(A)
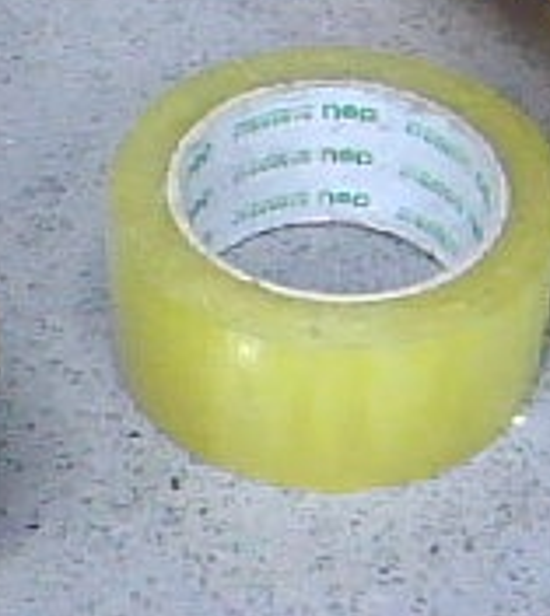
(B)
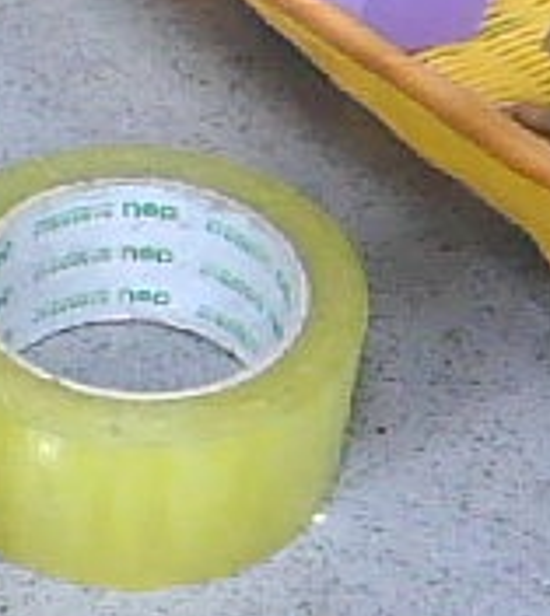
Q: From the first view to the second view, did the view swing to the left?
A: no
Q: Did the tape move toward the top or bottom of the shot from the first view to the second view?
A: bottom
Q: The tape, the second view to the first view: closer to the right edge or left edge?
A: right edge
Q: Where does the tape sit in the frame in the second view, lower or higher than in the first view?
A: lower
